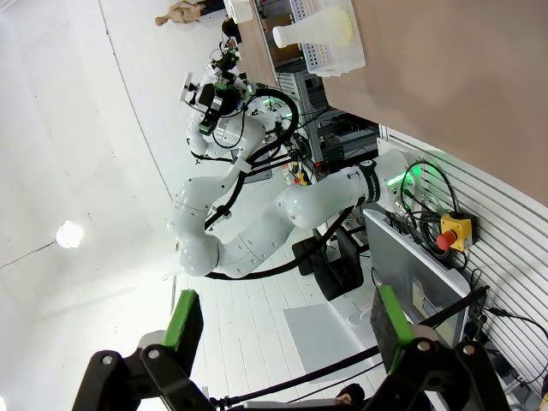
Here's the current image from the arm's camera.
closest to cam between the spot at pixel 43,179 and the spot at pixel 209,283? The spot at pixel 209,283 is the nearer one.
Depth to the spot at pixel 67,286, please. About 393 cm from the camera.
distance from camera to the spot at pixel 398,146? Around 88 cm.
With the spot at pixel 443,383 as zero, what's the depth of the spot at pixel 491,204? The gap is 47 cm.
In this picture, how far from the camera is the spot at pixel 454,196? Looks like 69 cm.
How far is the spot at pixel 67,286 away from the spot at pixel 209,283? I get 257 cm.
